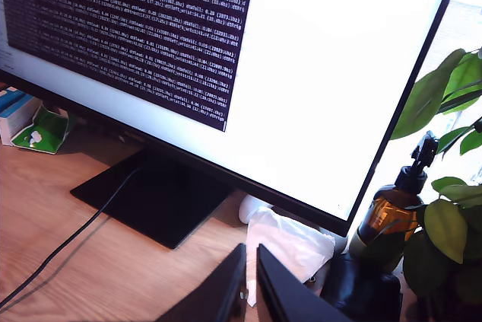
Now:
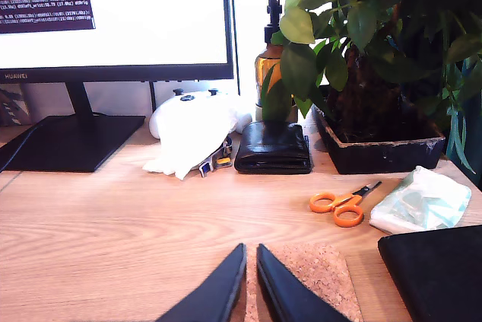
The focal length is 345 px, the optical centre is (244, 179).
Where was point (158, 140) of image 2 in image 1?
[244, 226]
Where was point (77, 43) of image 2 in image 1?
[201, 135]
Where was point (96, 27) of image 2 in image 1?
[225, 130]
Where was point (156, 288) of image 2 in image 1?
out of view
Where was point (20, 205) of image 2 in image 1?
[96, 270]
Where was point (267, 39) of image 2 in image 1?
[397, 183]
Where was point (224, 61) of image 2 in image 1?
[344, 217]
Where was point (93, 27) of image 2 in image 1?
[222, 129]
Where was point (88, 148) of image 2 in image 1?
[175, 211]
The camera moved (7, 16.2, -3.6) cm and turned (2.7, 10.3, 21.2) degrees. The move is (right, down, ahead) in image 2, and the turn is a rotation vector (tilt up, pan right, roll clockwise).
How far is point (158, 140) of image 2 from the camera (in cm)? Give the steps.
In image 1: (244, 226)
Lens distortion: small
Without the rotation = (244, 226) rotated by (-2.7, -10.3, -21.2) degrees = (203, 251)
Disparity in y = 251 - 140 = 111 px
Pixels from centre = 251 - 179 = 72 px
Depth = (focal length · move down - pixels from centre · move ahead) / disparity = (345 · 16.2 - 72 · (-3.6)) / 111 = (5589 - (-259.2)) / 111 = 5848.2 / 111 = 52.7 cm
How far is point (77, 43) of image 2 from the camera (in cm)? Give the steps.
In image 1: (201, 135)
Lens distortion: small
Without the rotation = (201, 135) rotated by (-2.7, -10.3, -21.2) degrees = (127, 180)
Disparity in y = 180 - 43 = 137 px
Pixels from centre = 180 - 179 = 1 px
Depth = (focal length · move down - pixels from centre · move ahead) / disparity = (345 · 16.2 - 1 · (-3.6)) / 137 = (5589 - (-3.6)) / 137 = 5592.6 / 137 = 40.8 cm
